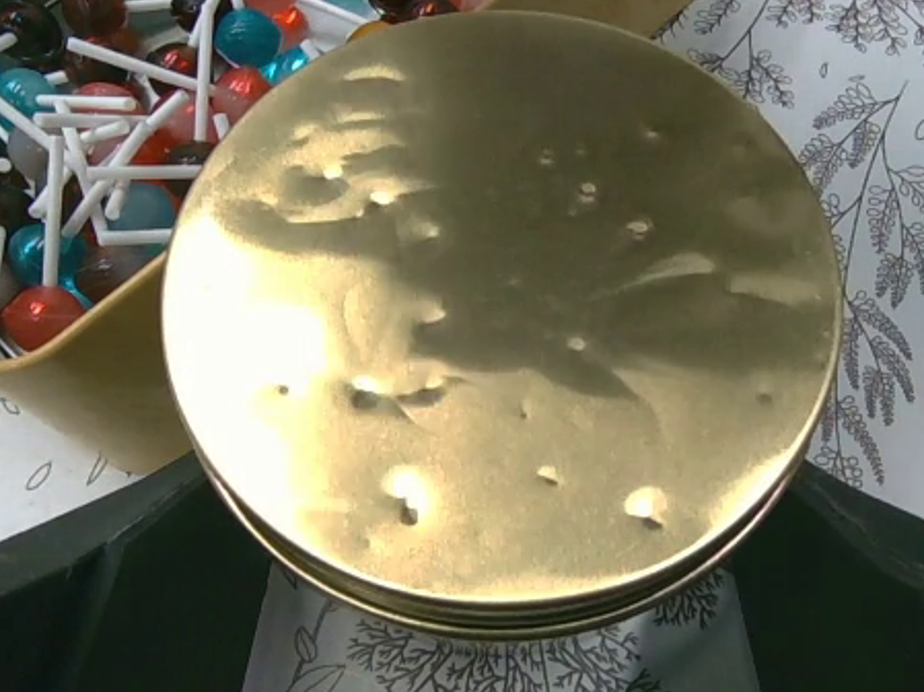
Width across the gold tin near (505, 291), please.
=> About 0.079 m
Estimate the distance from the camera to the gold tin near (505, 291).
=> About 0.094 m
